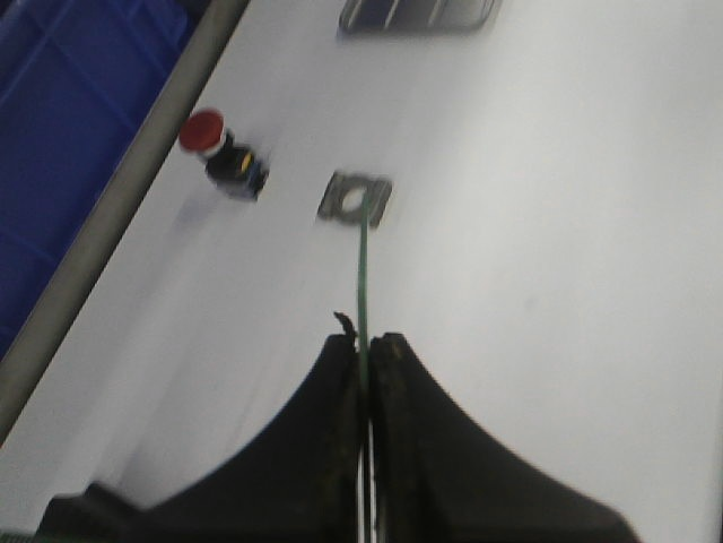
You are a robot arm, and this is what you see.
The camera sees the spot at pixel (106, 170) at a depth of 51 cm.
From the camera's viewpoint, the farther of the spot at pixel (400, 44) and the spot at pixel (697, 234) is the spot at pixel (400, 44).
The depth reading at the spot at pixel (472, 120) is 43 cm.
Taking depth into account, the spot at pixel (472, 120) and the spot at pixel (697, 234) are 18 cm apart.
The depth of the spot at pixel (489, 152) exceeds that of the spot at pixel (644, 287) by 9 cm.
